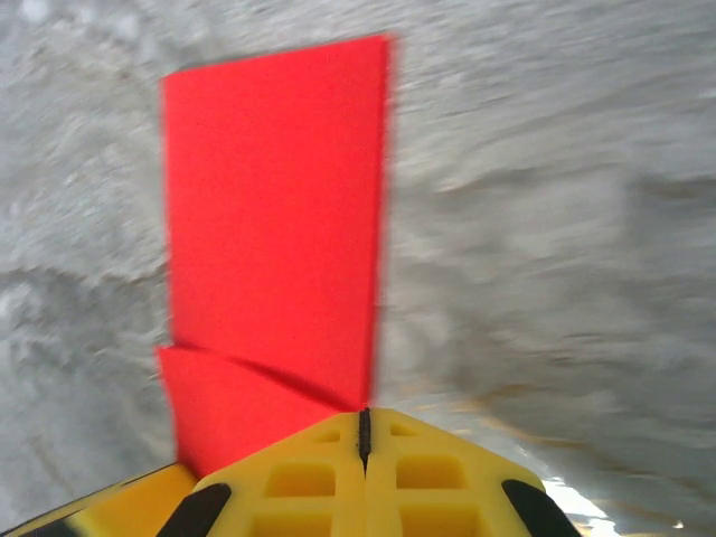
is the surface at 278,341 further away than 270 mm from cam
Nope.
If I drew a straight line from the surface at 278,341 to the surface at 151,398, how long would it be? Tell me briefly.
It comes to 91 mm.
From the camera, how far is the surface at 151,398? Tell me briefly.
The camera is 190 mm from the surface at 151,398.
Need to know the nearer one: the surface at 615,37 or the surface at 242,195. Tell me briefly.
Going with the surface at 615,37.
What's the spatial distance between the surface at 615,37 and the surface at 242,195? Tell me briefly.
Straight line: 106 mm.
